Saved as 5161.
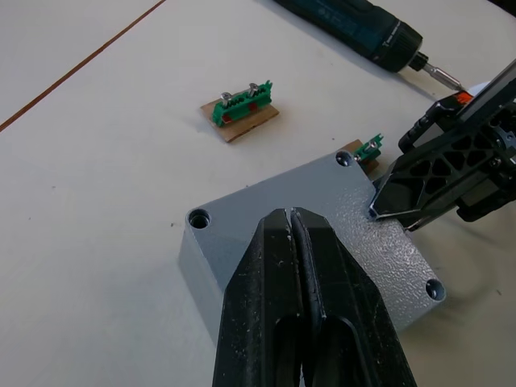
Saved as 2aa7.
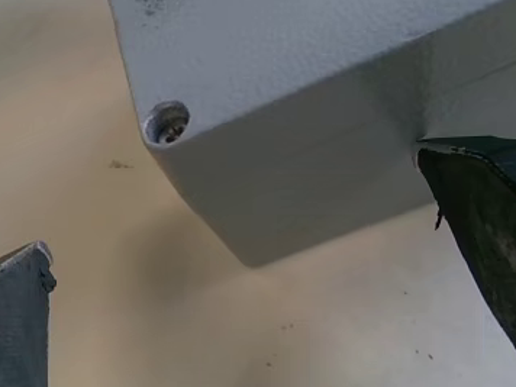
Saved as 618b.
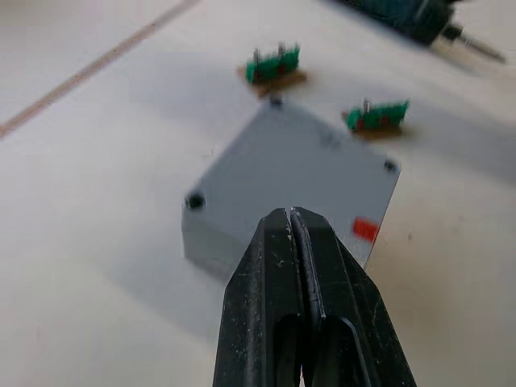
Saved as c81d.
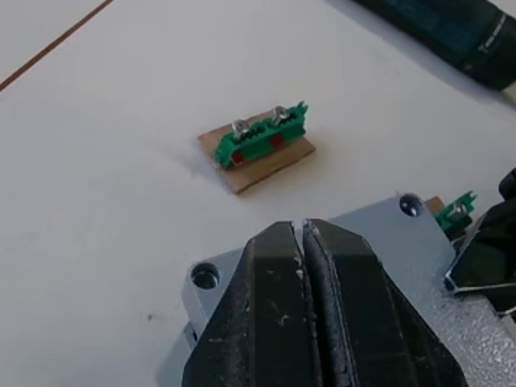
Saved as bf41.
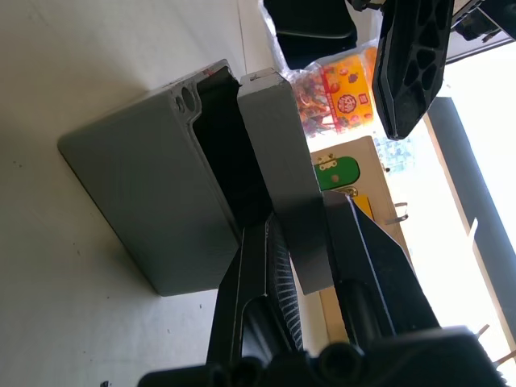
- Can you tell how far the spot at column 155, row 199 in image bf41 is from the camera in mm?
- I'd say 94 mm.
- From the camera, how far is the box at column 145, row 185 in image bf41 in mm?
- 92 mm, roughly.
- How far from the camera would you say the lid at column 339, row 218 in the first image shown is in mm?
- Somewhere near 126 mm.
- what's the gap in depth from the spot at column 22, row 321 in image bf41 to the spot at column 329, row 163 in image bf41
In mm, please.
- It's 407 mm deeper.
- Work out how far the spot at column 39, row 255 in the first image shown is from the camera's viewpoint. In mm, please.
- I'd say 140 mm.
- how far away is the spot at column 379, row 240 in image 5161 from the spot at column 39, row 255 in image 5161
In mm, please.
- Best guess: 146 mm.
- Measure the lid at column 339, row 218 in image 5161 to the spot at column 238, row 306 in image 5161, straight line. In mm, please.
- It comes to 74 mm.
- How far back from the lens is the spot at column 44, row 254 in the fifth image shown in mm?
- It's about 77 mm away.
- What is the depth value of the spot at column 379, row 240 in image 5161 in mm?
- That's 125 mm.
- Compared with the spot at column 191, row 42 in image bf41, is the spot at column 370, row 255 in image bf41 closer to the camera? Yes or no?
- yes
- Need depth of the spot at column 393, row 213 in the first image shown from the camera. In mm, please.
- Its depth is about 136 mm.
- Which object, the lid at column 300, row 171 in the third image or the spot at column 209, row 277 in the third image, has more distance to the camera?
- The spot at column 209, row 277 in the third image is deeper.
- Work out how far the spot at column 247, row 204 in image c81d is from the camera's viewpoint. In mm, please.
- It's roughly 238 mm from the lens.
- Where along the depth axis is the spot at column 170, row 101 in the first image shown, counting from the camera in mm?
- Around 205 mm.
